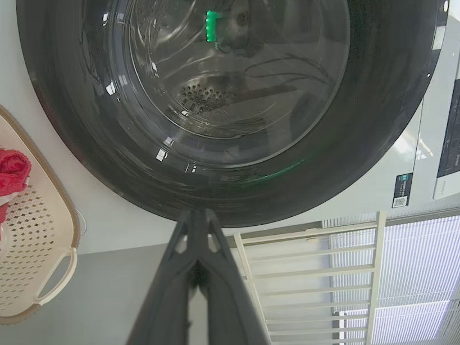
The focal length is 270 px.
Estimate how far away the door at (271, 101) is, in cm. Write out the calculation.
Real size ~ 46.0 cm
Edge pixels: (40, 101), (420, 101)
Size in pixels = 420 - 40 = 380 px
Distance from the camera = focal length * real size / size in pixels = 270 * 46.0 / 380 = 32.7 cm
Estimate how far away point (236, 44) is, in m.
0.36
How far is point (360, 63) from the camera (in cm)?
30.9
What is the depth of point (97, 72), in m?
0.34
